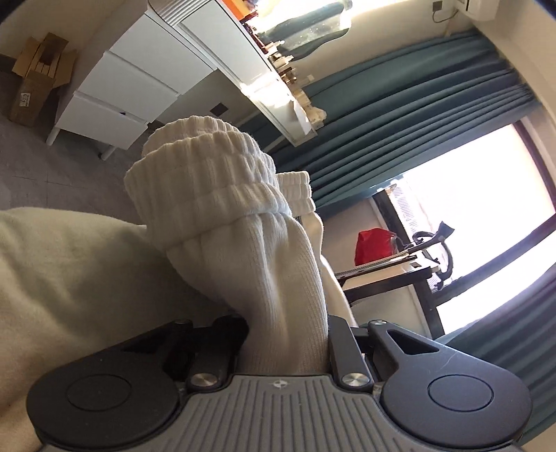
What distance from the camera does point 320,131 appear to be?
1.506 meters

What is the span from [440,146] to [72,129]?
1793mm

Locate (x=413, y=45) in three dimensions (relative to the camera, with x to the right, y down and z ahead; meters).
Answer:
(0.932, -1.382, 1.248)

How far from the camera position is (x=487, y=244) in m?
1.322

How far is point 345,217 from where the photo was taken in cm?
152.6

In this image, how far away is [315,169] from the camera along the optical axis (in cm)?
151.9

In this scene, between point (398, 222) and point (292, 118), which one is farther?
point (398, 222)

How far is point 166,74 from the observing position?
660 millimetres

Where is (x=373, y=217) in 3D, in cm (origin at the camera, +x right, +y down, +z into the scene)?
(54.8, -15.1, 146.6)

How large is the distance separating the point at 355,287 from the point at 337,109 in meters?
1.169

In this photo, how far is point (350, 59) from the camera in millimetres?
1340

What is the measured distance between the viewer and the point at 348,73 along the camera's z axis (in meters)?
1.420

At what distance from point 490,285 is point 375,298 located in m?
0.836

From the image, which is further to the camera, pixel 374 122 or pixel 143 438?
pixel 374 122

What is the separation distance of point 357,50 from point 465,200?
47.36 inches

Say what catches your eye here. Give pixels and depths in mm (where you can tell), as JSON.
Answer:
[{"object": "red bag", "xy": [374, 243], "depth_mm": 1245}, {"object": "ribbed elastic waistband", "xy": [208, 184]}, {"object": "white drawer desk", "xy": [132, 87], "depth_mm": 635}, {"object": "cream bed cover", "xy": [70, 278]}]

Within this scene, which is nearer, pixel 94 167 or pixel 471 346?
pixel 94 167

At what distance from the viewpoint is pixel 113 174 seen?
93.1cm
